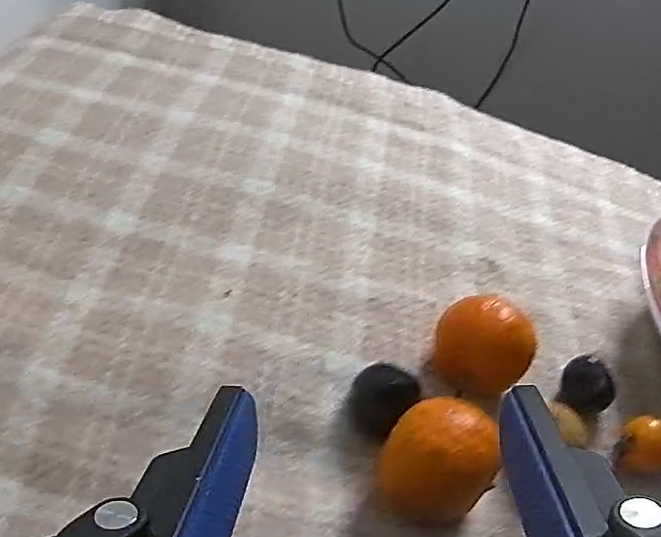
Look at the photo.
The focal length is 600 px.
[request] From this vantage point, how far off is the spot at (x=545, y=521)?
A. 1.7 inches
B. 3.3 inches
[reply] B
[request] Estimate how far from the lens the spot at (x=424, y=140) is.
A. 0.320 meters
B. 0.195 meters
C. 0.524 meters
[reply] A
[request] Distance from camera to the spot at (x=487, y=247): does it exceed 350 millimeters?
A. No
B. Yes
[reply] A
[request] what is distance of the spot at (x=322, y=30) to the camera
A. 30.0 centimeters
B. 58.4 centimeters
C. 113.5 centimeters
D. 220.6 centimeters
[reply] B
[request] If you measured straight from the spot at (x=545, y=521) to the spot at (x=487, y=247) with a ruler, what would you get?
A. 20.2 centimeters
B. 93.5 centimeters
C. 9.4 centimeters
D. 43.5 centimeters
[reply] A
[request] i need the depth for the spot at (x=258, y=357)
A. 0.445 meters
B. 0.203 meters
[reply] B
